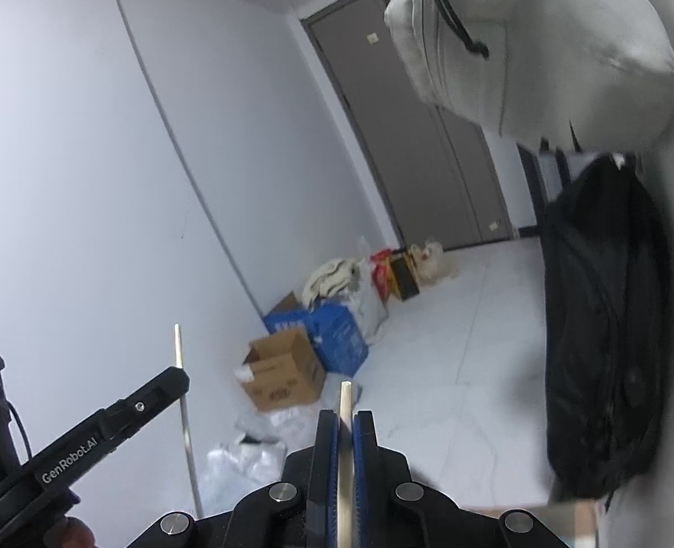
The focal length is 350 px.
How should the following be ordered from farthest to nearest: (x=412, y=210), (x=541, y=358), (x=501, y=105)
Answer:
(x=412, y=210)
(x=541, y=358)
(x=501, y=105)

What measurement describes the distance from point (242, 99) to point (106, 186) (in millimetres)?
949

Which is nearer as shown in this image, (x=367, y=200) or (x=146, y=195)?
(x=146, y=195)

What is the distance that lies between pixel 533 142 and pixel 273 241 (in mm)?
1486

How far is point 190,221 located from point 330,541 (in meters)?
1.390

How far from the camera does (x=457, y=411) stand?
1.054 metres

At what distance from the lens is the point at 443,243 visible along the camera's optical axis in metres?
2.558

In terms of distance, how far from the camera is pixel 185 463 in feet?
3.305

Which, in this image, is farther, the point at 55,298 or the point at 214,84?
the point at 214,84

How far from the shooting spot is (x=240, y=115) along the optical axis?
1648 mm

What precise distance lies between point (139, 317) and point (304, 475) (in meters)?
1.156

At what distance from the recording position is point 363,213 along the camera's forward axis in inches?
97.70

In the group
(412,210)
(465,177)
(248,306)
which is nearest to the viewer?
(248,306)

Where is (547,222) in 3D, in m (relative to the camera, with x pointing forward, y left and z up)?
(0.391, -0.266, 0.076)

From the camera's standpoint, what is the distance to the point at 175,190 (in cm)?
125.9

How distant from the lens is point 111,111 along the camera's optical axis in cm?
104.9

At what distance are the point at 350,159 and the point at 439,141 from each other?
2.144 ft

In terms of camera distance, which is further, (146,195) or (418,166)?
(418,166)

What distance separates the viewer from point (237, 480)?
0.923 meters

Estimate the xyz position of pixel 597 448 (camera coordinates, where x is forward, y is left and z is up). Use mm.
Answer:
(308, -325, -201)

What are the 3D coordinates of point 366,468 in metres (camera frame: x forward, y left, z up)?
(0.080, -0.007, -0.049)

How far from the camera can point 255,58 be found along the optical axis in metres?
1.828

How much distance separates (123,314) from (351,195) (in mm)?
1740
